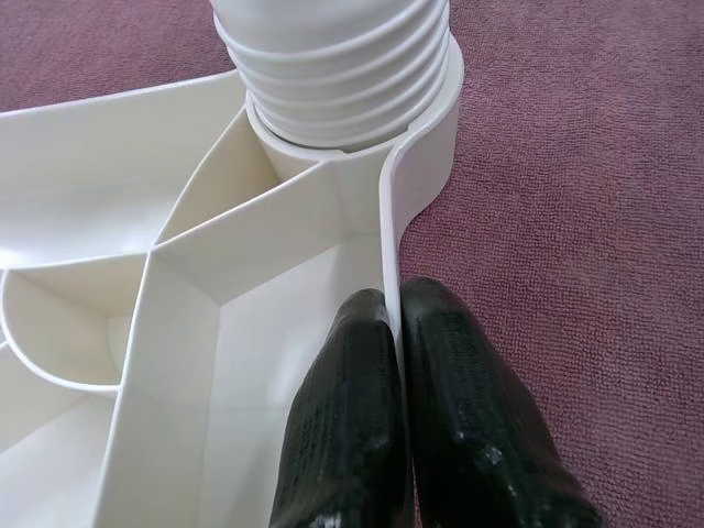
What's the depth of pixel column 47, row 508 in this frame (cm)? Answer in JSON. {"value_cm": 14.0}
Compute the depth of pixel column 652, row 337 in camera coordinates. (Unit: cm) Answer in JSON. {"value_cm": 10.7}
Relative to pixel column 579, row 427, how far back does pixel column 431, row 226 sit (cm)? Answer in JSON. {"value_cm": 4.1}
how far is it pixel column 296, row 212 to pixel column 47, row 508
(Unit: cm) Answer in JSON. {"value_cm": 12.2}
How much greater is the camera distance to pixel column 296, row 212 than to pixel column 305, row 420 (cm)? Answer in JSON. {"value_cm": 6.6}
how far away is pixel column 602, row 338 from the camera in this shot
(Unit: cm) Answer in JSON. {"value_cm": 11.0}
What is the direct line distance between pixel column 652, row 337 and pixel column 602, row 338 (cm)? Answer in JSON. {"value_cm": 1.1}
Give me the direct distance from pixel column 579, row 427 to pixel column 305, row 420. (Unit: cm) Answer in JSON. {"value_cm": 7.4}
